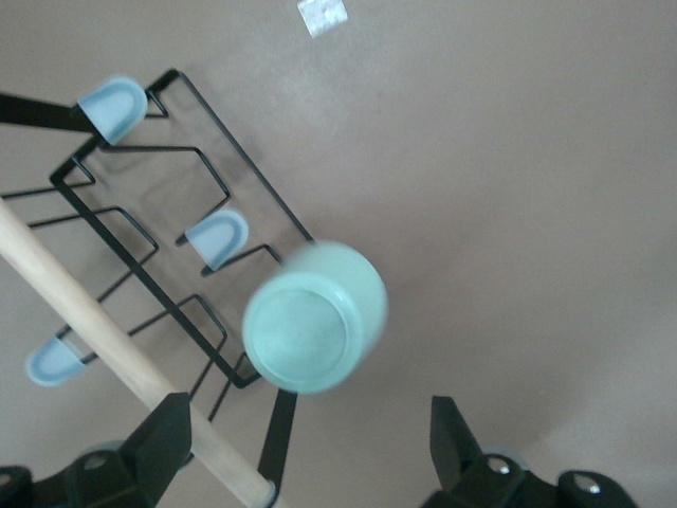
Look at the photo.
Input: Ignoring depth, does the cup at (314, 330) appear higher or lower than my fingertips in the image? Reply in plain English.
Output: The cup at (314, 330) is higher in the image.
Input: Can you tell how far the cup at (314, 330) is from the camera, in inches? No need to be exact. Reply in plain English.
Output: The depth of the cup at (314, 330) is 8 in.
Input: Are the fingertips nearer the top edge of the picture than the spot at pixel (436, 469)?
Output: Yes.
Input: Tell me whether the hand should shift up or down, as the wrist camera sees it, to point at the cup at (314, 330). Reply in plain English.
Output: To point straight at the cup at (314, 330), the robot's hand shifts in its camera picture up.
